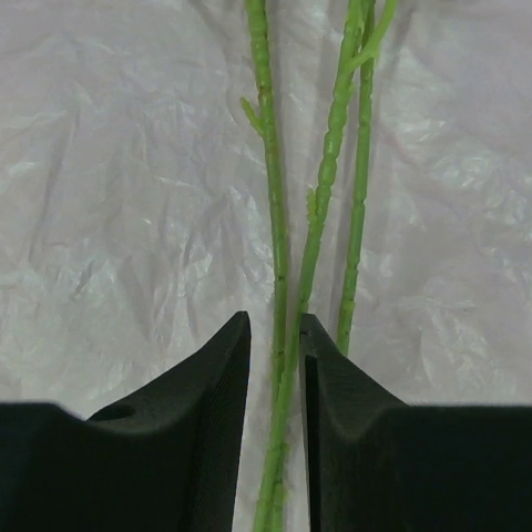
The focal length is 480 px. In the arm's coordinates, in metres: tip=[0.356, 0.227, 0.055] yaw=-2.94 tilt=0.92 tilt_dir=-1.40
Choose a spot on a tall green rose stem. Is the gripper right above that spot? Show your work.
Tall green rose stem: at (356, 52)
Where the gripper would land: (276, 320)
Error right in the picture ~ 0.028 m
Error up in the picture ~ 0.097 m
Picture right, in the arm's axes = (cos(yaw), sin(yaw)) = (cos(-2.94), sin(-2.94)) = (-0.980, -0.200)
Picture up, in the arm's axes = (-sin(yaw), cos(yaw)) = (0.200, -0.980)
Move = error right * picture right + error up * picture up = 0.028 * (-0.980, -0.200) + 0.097 * (0.200, -0.980) = (-0.008, -0.101) m
Goal = tip + move = (0.356, 0.227) + (-0.008, -0.101) = (0.348, 0.126) m
Distance to move = sqrt((-0.008)**2 + (-0.101)**2) = 0.101 m
Lined up (within 0.02 m)? 0.101 >= 0.02, so no
